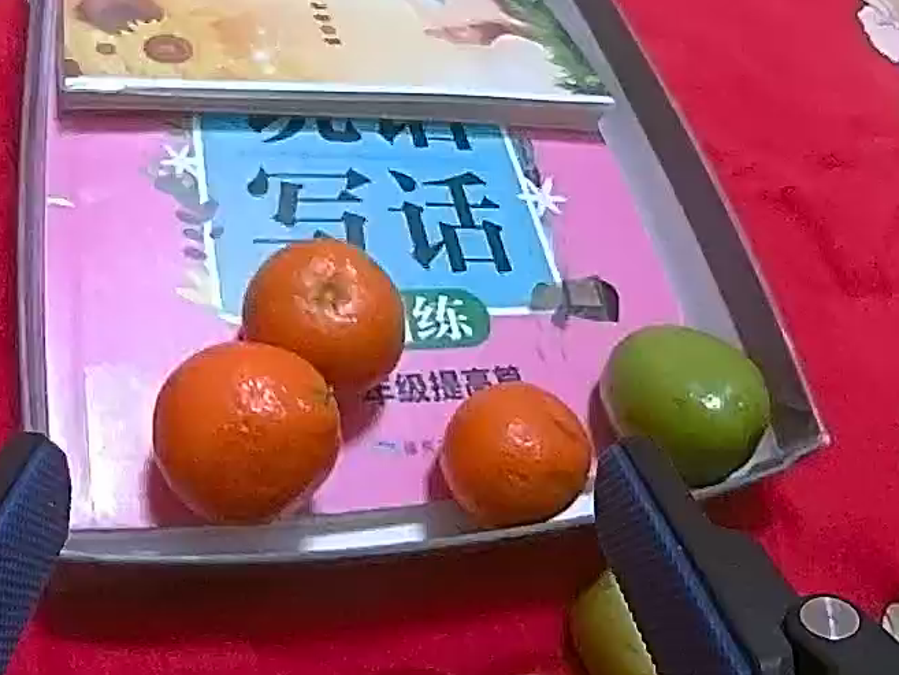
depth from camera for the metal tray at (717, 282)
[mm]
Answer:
The camera is 276 millimeters from the metal tray at (717, 282).
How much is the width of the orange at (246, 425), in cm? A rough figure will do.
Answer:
roughly 4 centimeters
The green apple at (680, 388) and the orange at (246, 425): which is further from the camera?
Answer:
The green apple, I'd say.
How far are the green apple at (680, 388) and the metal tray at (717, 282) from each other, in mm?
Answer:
approx 77 millimeters
